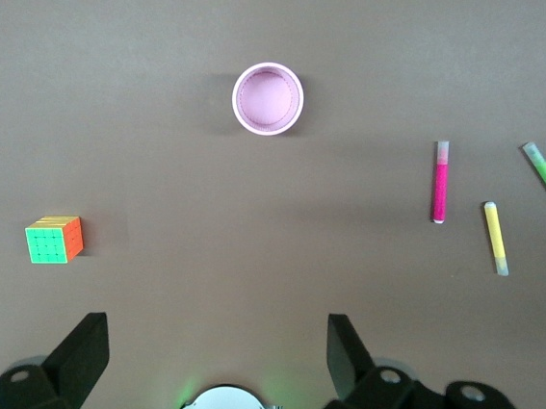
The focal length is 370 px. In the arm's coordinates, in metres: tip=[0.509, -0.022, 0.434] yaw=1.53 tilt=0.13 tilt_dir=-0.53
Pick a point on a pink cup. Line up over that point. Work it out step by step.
Pink cup: pixel (268, 99)
Where the gripper would land: (252, 178)
Error right in the image: about 0.025 m
Error up in the image: about 0.121 m
Image right, in the arm's axes = (cos(yaw), sin(yaw)) = (cos(1.53), sin(1.53)) = (0.041, 0.999)
Image up, in the arm's axes = (-sin(yaw), cos(yaw)) = (-0.999, 0.041)
Move = error right * image right + error up * image up = 0.025 * (0.041, 0.999) + 0.121 * (-0.999, 0.041) = (-0.120, 0.030) m
New position = tip + move = (0.509, -0.022) + (-0.120, 0.030) = (0.389, 0.008) m
Distance to move = sqrt((-0.120)^2 + 0.030^2) = 0.124 m
Lined up before the move (within 0.02 m)? 0.124 >= 0.02, so no
